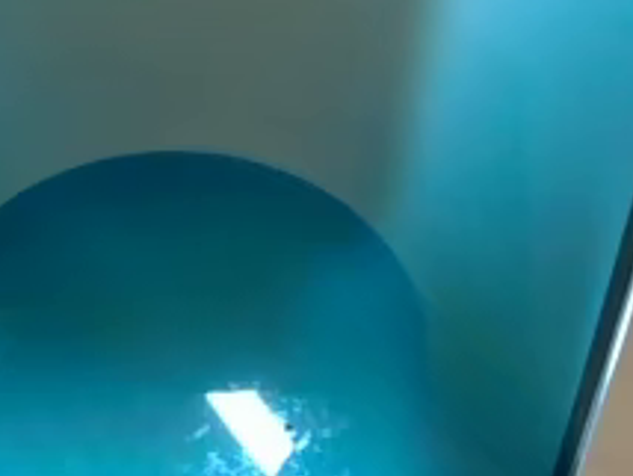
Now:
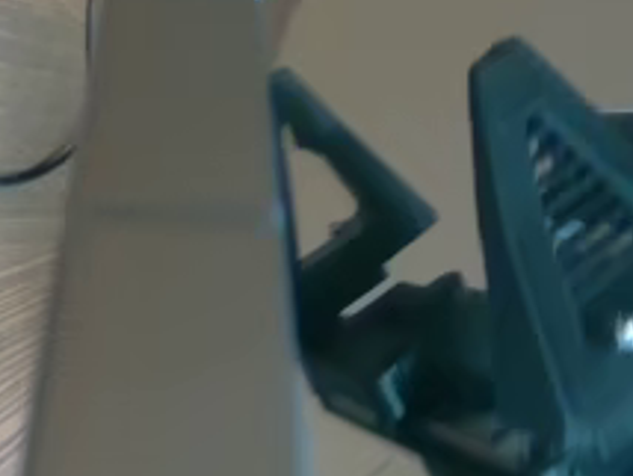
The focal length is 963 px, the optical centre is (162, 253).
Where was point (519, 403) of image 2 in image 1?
moved
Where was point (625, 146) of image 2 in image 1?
moved
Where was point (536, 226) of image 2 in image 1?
moved
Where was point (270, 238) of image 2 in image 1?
moved
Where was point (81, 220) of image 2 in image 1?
moved
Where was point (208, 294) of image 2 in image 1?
moved
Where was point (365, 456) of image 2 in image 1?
out of view
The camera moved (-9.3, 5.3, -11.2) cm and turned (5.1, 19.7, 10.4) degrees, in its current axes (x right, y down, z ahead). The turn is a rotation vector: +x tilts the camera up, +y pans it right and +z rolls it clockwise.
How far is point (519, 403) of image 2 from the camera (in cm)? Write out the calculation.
Same point in image 1: it moved, so can't triangulate
Depth by eye: about 19.6 cm
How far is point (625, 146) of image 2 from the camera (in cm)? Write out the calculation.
Same point in image 1: it moved, so can't triangulate
Depth by eye: about 19.9 cm
